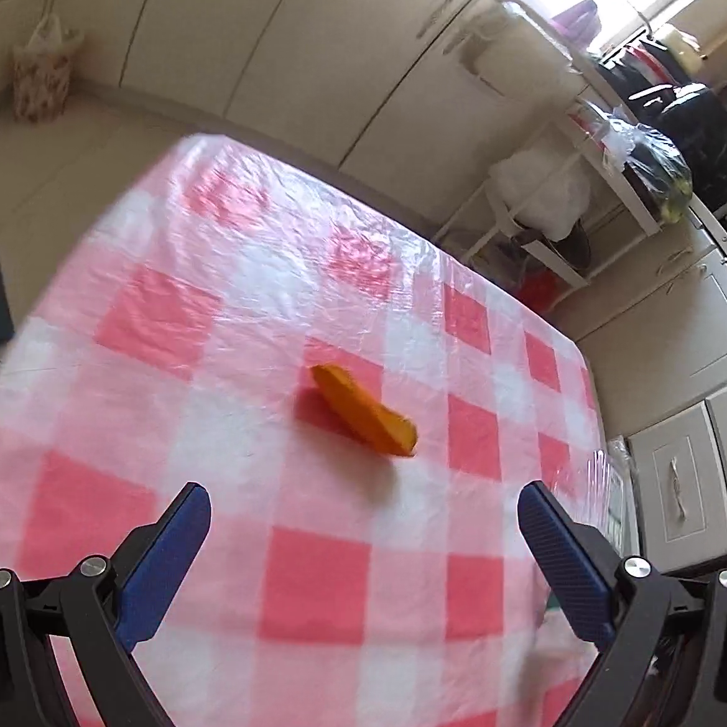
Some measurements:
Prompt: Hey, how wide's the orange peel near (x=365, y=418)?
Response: My estimate is 2.2cm.

